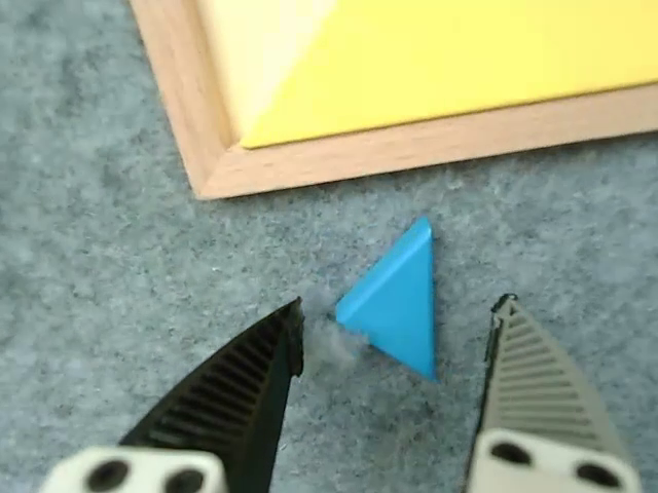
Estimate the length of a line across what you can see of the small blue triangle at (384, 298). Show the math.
Physical size ≈ 2.4 cm
Edge pixels: (340, 299), (434, 297)
Size in pixels = √((434 - 340)² + (299 - 297)²) = 94 px
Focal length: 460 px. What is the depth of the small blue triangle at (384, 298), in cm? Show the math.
Distance = focal length · physical size / size in pixels = 460 · 2.4 / 94 = 11.7 cm
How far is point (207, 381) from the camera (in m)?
0.095
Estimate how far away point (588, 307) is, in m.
0.124
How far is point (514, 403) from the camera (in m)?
0.085
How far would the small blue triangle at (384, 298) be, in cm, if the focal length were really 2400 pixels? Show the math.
Distance = focal length · physical size / size in pixels = 2400 · 2.4 / 94 = 61.3 cm
